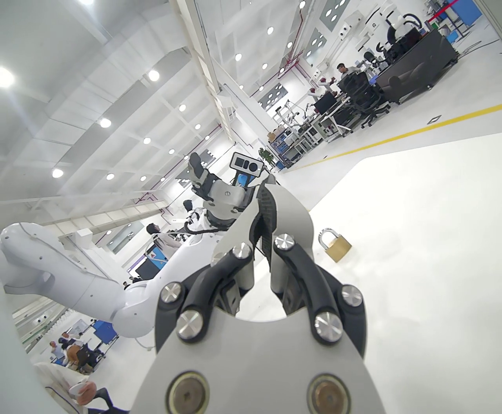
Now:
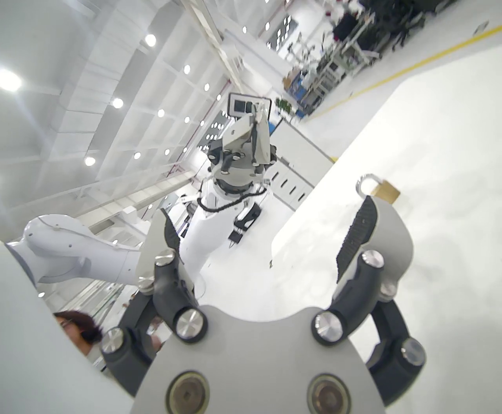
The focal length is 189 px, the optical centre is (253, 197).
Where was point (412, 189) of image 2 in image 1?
[360, 244]
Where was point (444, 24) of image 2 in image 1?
[403, 112]
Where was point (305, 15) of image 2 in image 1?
[294, 87]
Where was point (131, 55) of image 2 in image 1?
[132, 83]
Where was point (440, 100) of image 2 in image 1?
[384, 179]
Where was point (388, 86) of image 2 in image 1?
[354, 156]
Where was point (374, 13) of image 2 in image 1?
[349, 97]
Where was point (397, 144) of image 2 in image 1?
[352, 208]
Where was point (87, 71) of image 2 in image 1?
[84, 88]
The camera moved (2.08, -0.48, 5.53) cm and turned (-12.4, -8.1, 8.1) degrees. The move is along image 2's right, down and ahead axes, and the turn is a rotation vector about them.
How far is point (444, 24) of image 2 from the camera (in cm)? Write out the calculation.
Same point in image 1: (403, 112)
Lens distortion: too large to triangulate
Depth by eye: about 194.3 cm
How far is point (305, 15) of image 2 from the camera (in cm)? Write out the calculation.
Same point in image 1: (294, 87)
Lens distortion: too large to triangulate
Depth by eye: about 485.0 cm
